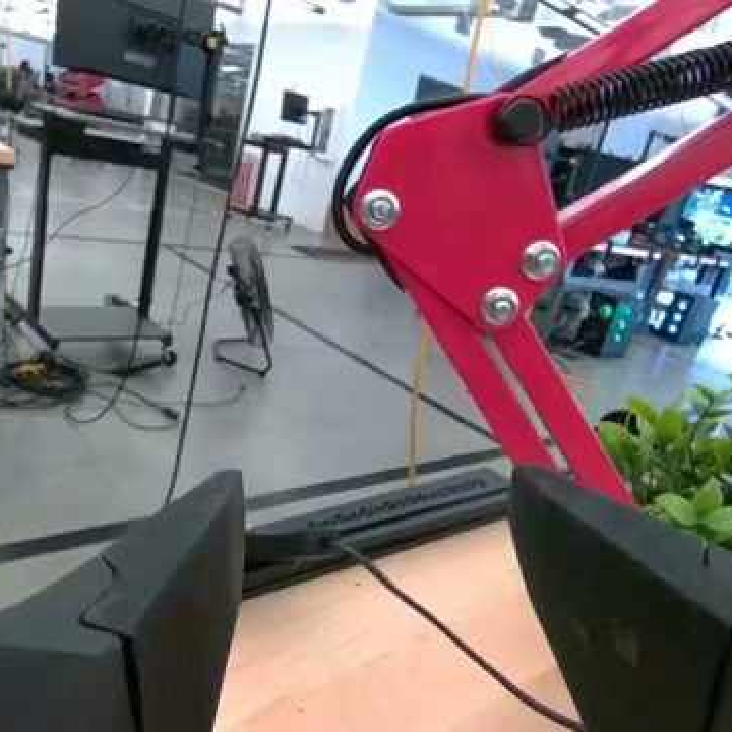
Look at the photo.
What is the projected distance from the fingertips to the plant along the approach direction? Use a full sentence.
Only counting the approach direction, the plant is forward of the fingertip plane by 9.1 inches.
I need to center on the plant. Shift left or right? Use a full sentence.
To center on the plant, the arm must translate right.
